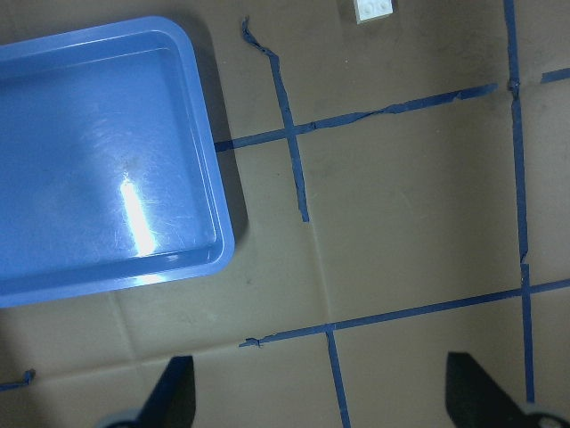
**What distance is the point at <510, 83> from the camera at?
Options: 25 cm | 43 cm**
43 cm

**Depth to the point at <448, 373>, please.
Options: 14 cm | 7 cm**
14 cm

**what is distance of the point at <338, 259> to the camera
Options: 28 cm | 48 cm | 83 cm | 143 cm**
48 cm

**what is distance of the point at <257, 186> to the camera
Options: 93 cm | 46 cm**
46 cm

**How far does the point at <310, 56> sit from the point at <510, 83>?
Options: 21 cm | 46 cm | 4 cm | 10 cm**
21 cm

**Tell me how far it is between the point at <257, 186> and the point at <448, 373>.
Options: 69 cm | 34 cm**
34 cm

